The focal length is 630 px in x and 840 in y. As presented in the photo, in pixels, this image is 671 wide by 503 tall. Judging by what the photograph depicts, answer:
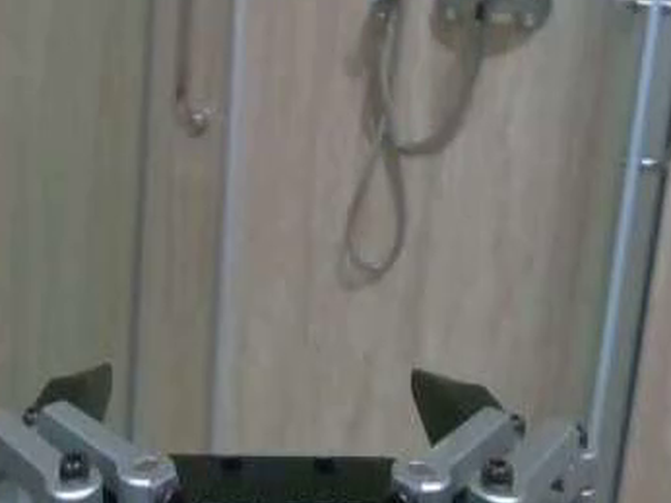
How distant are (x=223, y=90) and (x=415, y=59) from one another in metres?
0.753

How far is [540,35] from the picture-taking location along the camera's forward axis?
4.038 feet

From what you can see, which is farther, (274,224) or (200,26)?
(274,224)

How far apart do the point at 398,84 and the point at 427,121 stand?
8.1cm

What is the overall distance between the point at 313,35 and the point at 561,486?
1244 mm

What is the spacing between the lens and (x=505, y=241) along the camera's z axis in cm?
128.3

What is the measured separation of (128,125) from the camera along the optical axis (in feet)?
2.065

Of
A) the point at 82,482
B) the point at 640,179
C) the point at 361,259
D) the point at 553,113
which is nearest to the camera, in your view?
the point at 82,482

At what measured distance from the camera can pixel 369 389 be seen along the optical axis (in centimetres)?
138.6

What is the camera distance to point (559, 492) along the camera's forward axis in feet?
0.540

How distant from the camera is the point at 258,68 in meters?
1.298

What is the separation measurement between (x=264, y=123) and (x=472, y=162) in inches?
17.35

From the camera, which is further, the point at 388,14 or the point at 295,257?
the point at 295,257

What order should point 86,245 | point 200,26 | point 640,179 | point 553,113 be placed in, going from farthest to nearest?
point 553,113
point 640,179
point 86,245
point 200,26

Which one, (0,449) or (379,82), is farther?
(379,82)

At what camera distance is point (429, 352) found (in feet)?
4.403

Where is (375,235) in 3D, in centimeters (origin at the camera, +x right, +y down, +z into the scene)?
(7.5, -2.8, 134.9)

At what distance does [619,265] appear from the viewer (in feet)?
2.751

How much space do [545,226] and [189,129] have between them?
844mm

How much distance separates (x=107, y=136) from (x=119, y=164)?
2.7 centimetres

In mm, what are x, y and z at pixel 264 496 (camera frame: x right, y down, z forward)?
(-17, 42, 149)

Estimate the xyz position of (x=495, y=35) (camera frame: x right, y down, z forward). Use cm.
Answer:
(29.8, -31.1, 125.0)

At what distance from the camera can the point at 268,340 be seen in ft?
4.726
